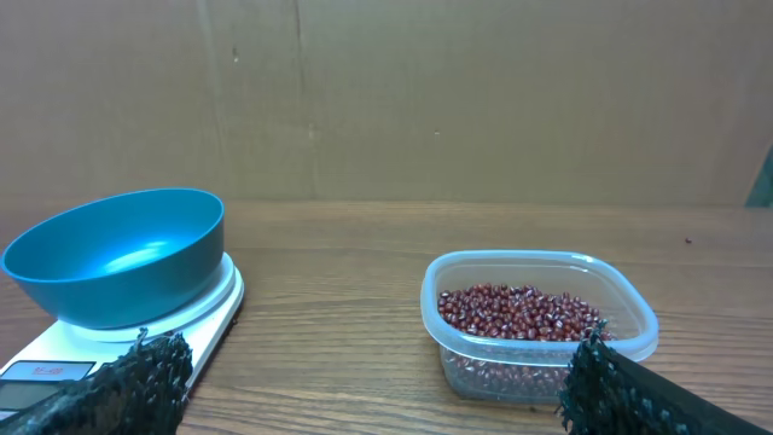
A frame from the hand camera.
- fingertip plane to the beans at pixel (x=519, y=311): 7.1 inches
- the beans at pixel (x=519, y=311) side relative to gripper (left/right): right
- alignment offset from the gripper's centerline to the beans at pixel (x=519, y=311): 4.2 inches to the right and 5.0 inches down
